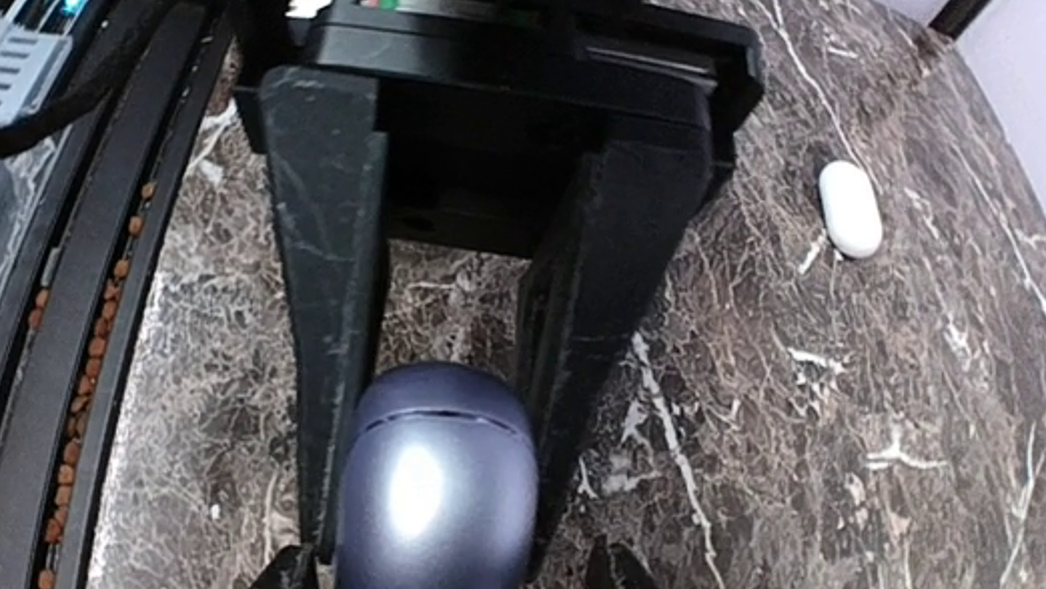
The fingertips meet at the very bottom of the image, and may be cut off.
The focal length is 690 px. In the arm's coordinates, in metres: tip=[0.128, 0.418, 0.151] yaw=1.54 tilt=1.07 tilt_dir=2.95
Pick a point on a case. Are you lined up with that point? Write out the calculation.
Case: pixel (429, 539)
Where the gripper would land if lowered vertically: (452, 578)
Offset right in the image ≈ -0.009 m
Offset up in the image ≈ 0.003 m
Image right, in the arm's axes = (cos(yaw), sin(yaw)) = (cos(1.54), sin(1.54)) = (0.031, 1.000)
Image up, in the arm's axes = (-sin(yaw), cos(yaw)) = (-1.000, 0.031)
Move = offset right × image right + offset up × image up = -0.009 × (0.031, 1.000) + 0.003 × (-1.000, 0.031) = (-0.003, -0.009) m
Target = tip + move = (0.128, 0.418) + (-0.003, -0.009) = (0.125, 0.409) m
Length of the move = √((-0.003)² + (-0.009)²) = 0.009 m
Lined up (within 0.02 m)? 0.009 < 0.02, so yes
